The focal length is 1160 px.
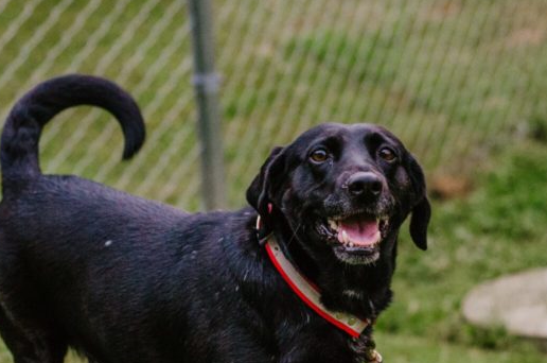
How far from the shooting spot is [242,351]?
2868mm

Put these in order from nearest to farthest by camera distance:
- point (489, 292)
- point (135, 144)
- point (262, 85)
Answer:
point (135, 144), point (489, 292), point (262, 85)

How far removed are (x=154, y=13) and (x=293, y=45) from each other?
1143 millimetres

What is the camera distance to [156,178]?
250 inches

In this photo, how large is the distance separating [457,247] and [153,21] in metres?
2.83

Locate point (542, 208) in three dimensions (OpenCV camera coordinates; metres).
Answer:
(1.62, 0.17, 7.10)

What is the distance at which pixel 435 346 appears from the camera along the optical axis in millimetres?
5668

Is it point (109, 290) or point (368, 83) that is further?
point (368, 83)

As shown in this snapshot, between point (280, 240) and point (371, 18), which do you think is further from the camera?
point (371, 18)

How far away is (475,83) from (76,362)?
14.4ft

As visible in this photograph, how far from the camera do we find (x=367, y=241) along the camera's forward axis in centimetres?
276

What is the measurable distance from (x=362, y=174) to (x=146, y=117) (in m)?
4.49

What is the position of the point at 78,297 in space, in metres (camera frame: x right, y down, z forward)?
(-0.53, 0.32, 3.13)

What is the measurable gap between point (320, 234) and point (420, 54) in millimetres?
5269

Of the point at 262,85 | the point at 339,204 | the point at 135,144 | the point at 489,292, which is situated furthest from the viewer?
the point at 262,85

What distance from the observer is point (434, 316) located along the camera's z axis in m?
5.95

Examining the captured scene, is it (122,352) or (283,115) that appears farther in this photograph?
(283,115)

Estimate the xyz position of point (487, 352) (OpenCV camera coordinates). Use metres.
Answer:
(1.03, 0.83, 5.65)

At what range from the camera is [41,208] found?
10.6 ft

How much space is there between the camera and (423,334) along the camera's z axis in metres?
5.87

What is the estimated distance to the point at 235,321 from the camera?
115 inches

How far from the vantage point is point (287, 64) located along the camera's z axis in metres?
7.61

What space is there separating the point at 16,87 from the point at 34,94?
13.2 ft
